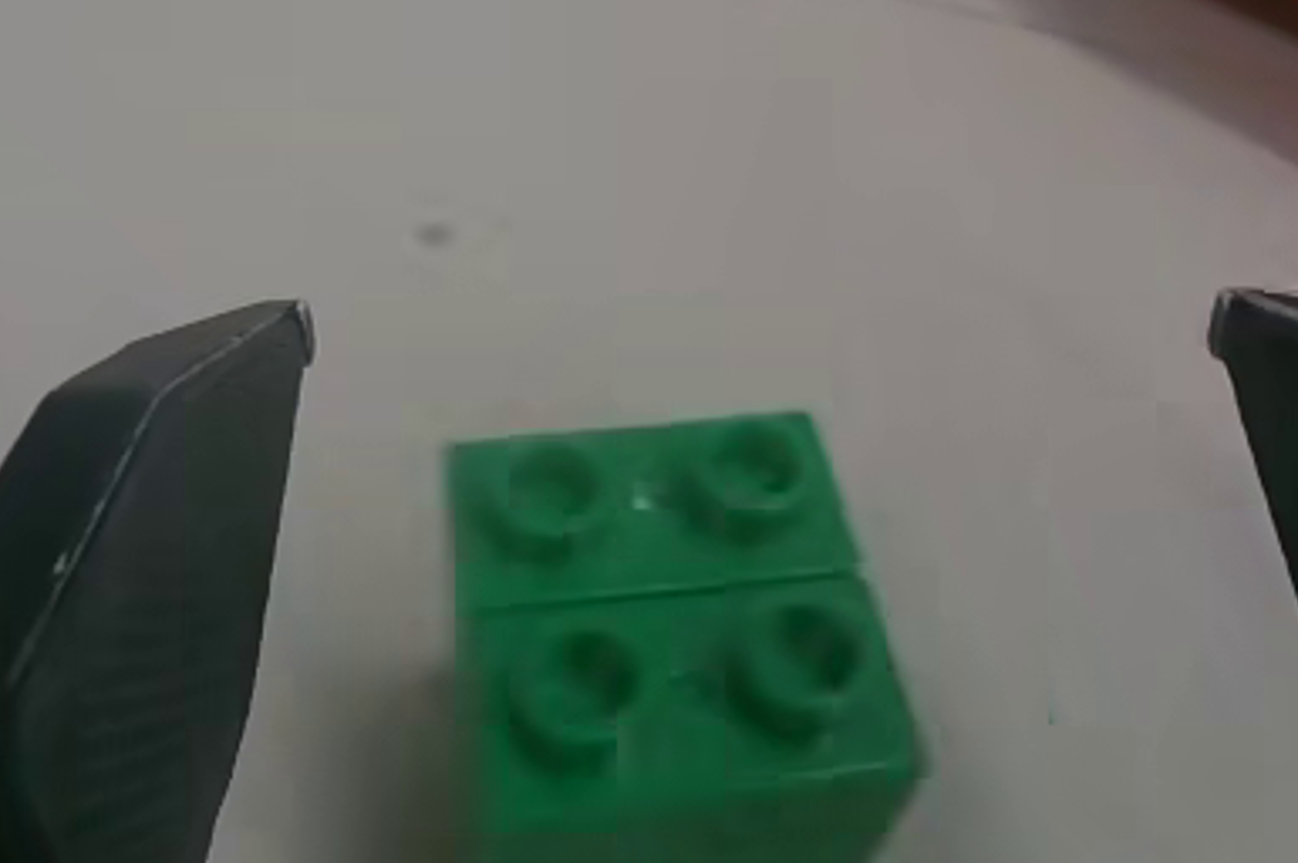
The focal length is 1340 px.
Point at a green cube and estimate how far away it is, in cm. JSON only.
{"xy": [679, 679], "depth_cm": 9.9}
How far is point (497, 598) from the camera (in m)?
0.10
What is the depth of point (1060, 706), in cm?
12.2
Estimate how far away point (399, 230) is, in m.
0.17
